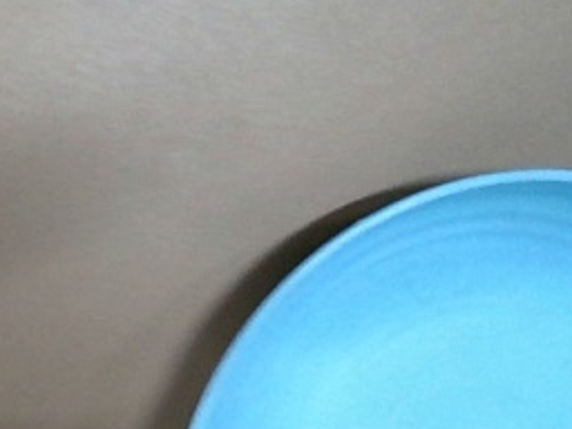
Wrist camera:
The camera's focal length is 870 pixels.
(1) Find the distance between the spot at [150, 206] and the spot at [14, 144]. [cm] No need to be exact. Reply in plain English.
Solution: The distance separating the spot at [150, 206] and the spot at [14, 144] is roughly 4 centimeters.
(2) Find the distance between the spot at [338, 372] and the spot at [485, 217]. [cm] No need to be exact. Reply in plain English.
Solution: The distance separating the spot at [338, 372] and the spot at [485, 217] is roughly 6 centimeters.
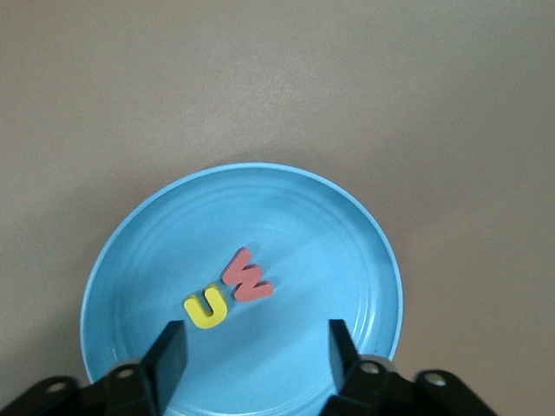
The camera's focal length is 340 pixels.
(3) Find the distance between the sky blue plate seen at [346, 225] and the spot at [448, 298]. [cm] No need to be exact. Reply in plain English.
Solution: The distance separating the sky blue plate seen at [346, 225] and the spot at [448, 298] is roughly 11 centimeters.
(4) Find the distance between the spot at [73, 367] and the spot at [179, 276]. [cm] No need to be exact. Reply in plain English.
Solution: The distance separating the spot at [73, 367] and the spot at [179, 276] is roughly 9 centimeters.
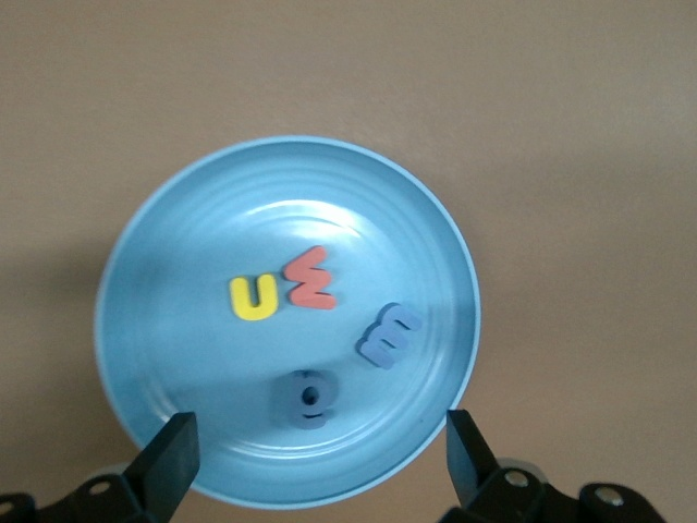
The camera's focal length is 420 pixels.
(5) Find the distance between the dark blue round letter seen at [307, 398] and the spot at [351, 484]. [cm] No need to be exact. Reply in plain English.
Solution: The distance separating the dark blue round letter seen at [307, 398] and the spot at [351, 484] is roughly 5 centimeters.
(6) Find the distance between the spot at [323, 405] and the spot at [383, 123]. [cm] No need to be exact. Reply in plain English.
Solution: The distance separating the spot at [323, 405] and the spot at [383, 123] is roughly 16 centimeters.
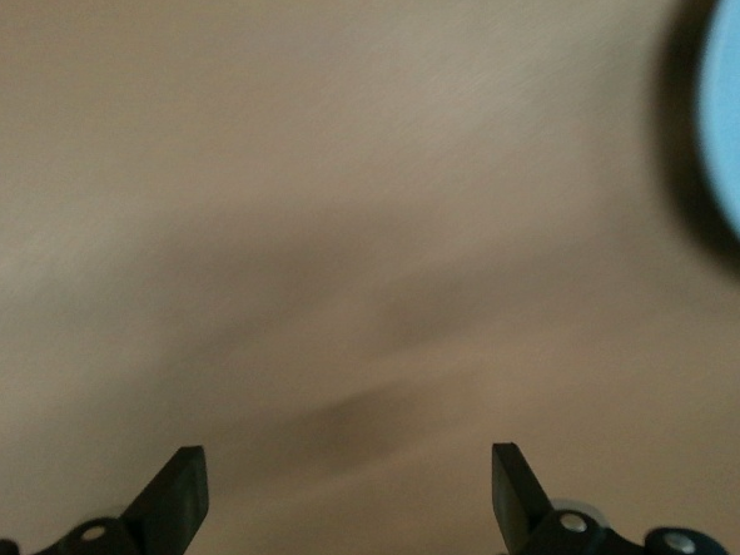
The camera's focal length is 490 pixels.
(7) Find the distance between the spot at [398, 62] and the spot at [698, 144]. [cm] No need to be exact. Reply in plain English.
Solution: The distance separating the spot at [398, 62] and the spot at [698, 144] is roughly 14 centimeters.
(8) Find the distance between the spot at [276, 352] and the spot at [645, 308]. [cm] No need to be exact. Reply in plain English.
Solution: The distance separating the spot at [276, 352] and the spot at [645, 308] is roughly 18 centimeters.
